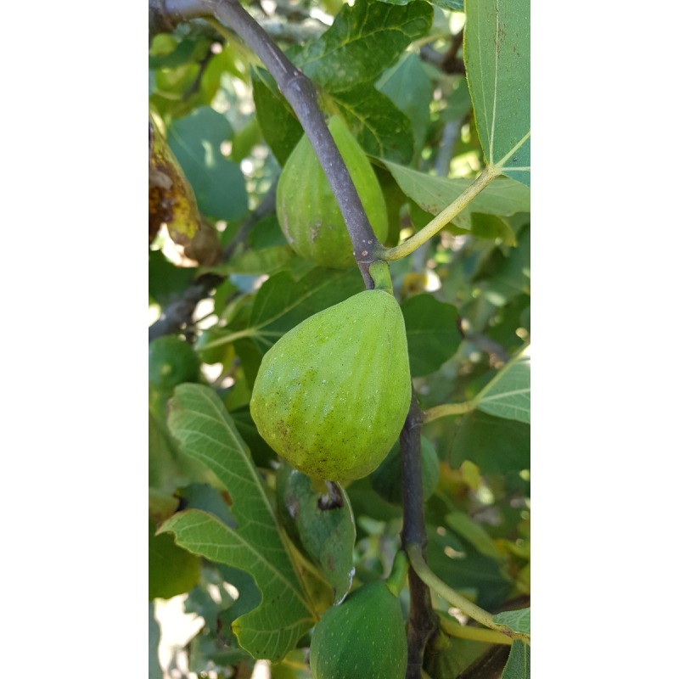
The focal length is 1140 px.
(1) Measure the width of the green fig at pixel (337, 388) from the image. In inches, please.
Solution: 1.6
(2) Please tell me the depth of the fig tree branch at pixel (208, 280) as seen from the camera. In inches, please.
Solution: 21.2
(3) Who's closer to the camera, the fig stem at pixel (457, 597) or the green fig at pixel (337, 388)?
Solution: green fig
